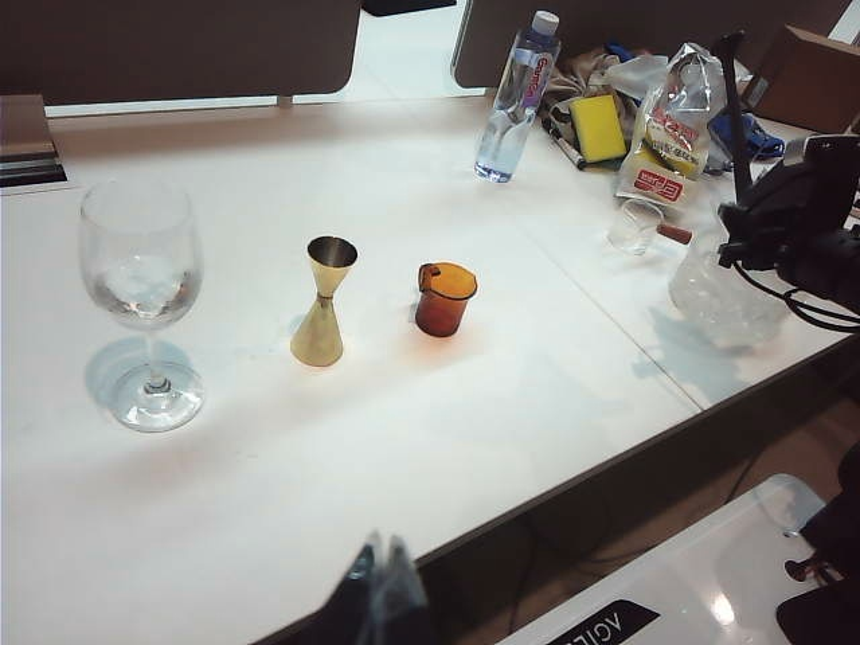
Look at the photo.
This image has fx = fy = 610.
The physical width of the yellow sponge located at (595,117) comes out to 72 millimeters.
